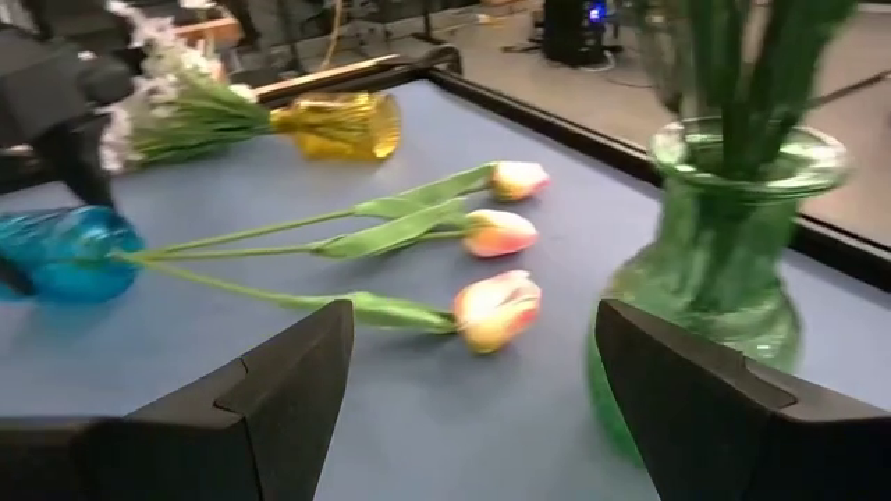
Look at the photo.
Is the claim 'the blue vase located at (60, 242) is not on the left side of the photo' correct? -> No.
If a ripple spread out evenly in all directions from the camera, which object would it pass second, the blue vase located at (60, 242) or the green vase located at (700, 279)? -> The blue vase.
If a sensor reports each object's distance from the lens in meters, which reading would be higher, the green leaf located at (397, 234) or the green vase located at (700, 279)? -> The green leaf.
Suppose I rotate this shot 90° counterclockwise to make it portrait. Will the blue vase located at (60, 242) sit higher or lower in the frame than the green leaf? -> Lower.
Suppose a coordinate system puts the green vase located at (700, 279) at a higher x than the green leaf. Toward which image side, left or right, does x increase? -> Right.
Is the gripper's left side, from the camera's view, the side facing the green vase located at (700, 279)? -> No.
